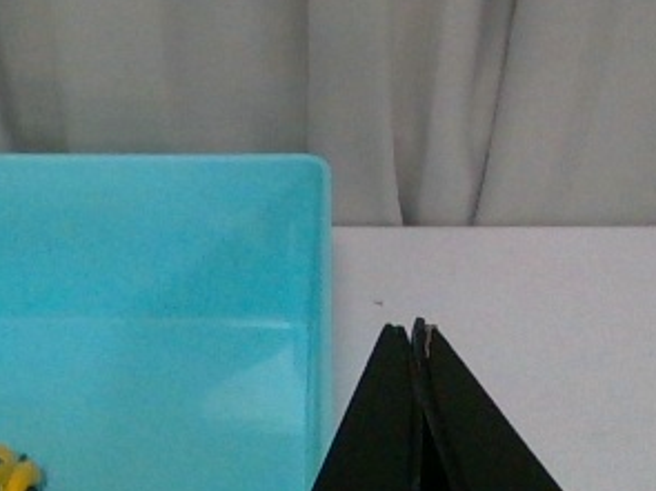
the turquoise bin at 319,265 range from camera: 38.0 cm
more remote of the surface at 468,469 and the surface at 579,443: the surface at 579,443
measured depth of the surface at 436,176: 54.0 cm
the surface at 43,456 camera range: 41.3 cm
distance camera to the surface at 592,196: 55.3 cm
